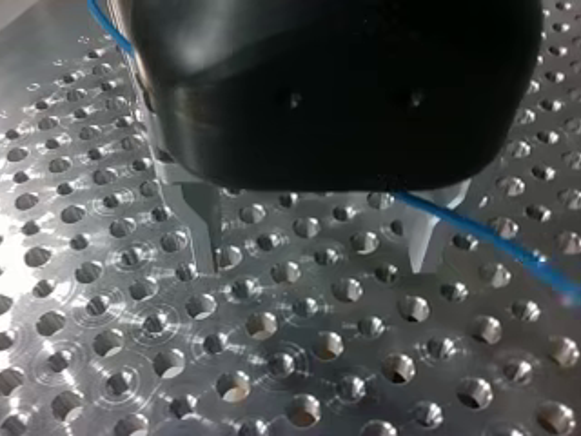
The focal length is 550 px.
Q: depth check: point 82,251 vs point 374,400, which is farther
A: Point 82,251.
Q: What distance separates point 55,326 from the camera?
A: About 165 millimetres.
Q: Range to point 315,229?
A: About 186 millimetres.
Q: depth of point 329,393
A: About 147 millimetres.
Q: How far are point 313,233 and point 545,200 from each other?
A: About 79 millimetres.
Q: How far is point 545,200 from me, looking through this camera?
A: About 189 millimetres.
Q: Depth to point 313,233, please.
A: About 185 millimetres.
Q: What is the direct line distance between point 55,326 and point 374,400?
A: About 97 millimetres.
